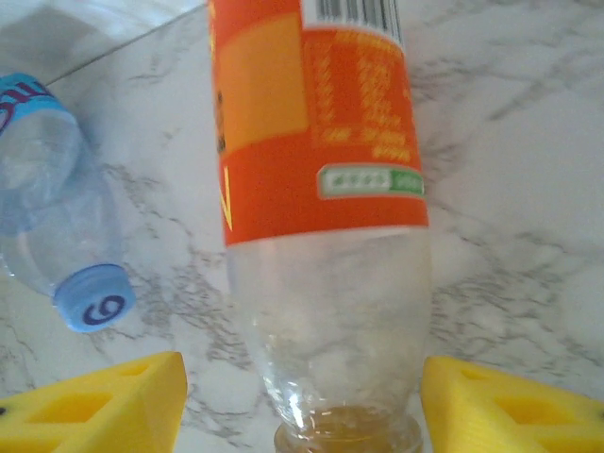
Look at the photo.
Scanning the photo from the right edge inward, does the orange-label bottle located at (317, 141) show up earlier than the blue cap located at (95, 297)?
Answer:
Yes
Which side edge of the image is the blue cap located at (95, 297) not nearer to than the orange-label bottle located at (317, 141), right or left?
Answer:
Right
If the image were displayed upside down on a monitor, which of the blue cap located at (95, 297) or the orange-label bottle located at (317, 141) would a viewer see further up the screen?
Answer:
The blue cap
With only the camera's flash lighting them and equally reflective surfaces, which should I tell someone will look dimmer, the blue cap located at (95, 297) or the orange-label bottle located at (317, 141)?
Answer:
The blue cap
